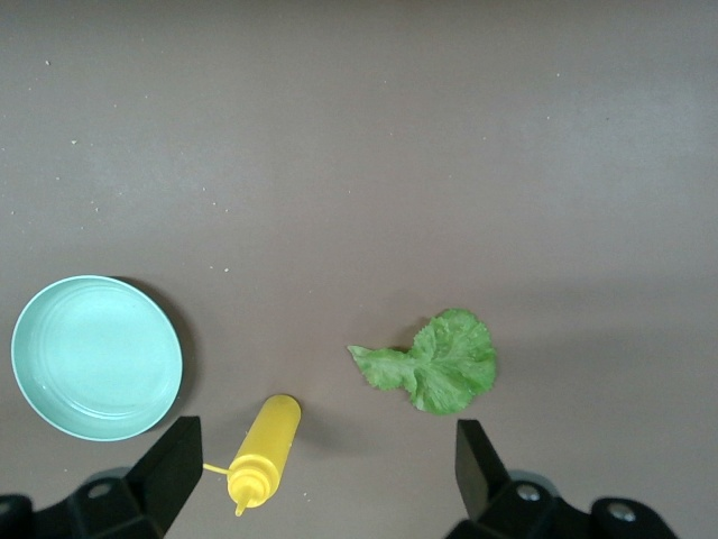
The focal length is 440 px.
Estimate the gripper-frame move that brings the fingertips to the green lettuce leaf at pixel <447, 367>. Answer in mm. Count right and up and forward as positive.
(+113, -92, +332)
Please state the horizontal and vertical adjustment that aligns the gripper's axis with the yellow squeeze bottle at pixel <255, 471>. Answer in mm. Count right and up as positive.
(-81, -140)
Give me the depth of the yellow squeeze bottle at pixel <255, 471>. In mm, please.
380
